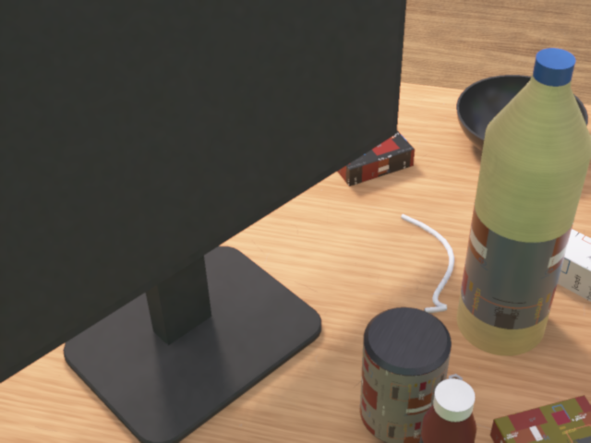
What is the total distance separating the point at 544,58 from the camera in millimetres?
686

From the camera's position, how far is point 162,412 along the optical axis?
0.813 meters

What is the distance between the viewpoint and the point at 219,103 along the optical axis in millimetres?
733

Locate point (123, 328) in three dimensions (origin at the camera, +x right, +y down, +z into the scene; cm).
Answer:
(-17.3, 10.7, 88.8)

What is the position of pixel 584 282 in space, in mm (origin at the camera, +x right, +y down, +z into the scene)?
(296, 63, 905)

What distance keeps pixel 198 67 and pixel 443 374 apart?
0.323 metres

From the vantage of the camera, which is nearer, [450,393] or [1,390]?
[450,393]

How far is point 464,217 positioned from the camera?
1012mm

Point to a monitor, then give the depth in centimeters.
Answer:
(169, 181), 73.8 centimeters

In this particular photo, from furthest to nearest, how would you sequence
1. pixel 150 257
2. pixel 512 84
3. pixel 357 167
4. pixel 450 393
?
pixel 512 84, pixel 357 167, pixel 150 257, pixel 450 393

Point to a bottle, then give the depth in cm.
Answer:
[524, 210], 73.7 cm

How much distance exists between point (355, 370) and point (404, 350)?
0.433 feet

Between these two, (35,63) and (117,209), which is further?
(117,209)

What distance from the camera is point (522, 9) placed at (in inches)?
104.29

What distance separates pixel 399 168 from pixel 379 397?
387 mm

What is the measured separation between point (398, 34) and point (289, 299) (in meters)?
0.287

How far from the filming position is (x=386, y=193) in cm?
104.5

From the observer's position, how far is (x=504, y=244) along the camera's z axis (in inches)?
30.31

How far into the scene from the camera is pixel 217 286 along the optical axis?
3.041 feet
